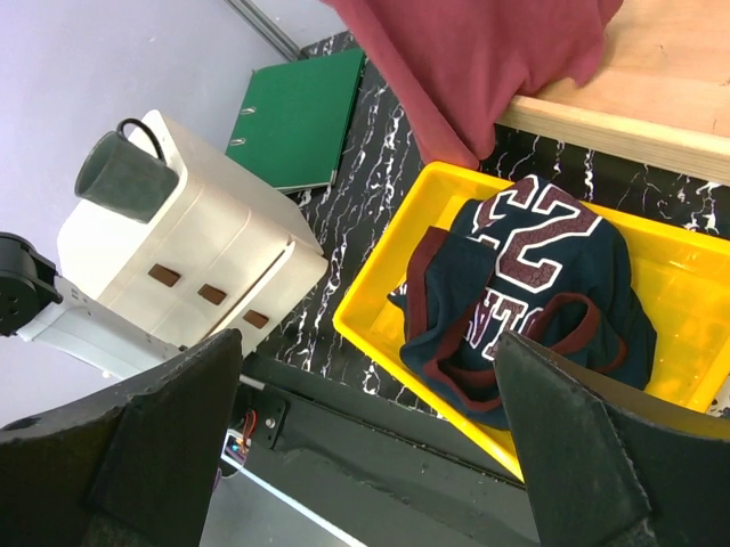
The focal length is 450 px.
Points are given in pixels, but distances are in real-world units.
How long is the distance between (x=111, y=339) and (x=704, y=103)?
2.189ft

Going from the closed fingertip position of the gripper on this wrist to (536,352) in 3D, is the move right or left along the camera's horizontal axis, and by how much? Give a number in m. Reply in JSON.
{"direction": "right", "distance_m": 0.045}

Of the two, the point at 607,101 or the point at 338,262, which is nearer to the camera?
the point at 607,101

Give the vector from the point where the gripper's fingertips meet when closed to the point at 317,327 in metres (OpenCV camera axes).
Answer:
(-0.076, 0.054, 0.521)

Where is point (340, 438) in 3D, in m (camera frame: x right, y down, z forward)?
(-0.037, 0.203, 0.566)

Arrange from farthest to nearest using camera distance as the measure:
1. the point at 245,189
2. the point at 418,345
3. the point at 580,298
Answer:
the point at 245,189 > the point at 418,345 > the point at 580,298

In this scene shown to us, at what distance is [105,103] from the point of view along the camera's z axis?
0.793 meters

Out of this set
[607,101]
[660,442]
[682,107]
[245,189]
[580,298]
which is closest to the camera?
[660,442]

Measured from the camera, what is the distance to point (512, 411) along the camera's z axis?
0.127 m

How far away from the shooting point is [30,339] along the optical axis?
0.439 meters

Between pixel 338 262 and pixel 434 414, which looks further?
pixel 338 262

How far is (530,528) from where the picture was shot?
1.313 ft

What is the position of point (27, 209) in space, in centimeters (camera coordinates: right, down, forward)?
(-56.1, -11.4, 72.5)

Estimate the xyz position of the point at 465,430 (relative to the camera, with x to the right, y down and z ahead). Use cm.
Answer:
(8.9, 14.0, 40.9)

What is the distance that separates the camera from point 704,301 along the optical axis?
384 millimetres

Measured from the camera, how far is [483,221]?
1.485ft

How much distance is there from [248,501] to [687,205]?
641 mm

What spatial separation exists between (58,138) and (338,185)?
479 millimetres

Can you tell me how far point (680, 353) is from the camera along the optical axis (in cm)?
38.2

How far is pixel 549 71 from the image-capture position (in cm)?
51.4

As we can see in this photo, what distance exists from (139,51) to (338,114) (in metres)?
0.390

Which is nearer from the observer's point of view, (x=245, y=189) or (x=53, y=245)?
(x=245, y=189)

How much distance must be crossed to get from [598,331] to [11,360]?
0.883 metres

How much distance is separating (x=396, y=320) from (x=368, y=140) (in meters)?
0.346

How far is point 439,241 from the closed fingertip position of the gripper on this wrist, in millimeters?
241

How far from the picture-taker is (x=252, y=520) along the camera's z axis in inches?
23.75

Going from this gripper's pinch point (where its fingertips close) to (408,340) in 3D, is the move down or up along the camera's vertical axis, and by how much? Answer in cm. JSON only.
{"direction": "down", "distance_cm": 3.9}
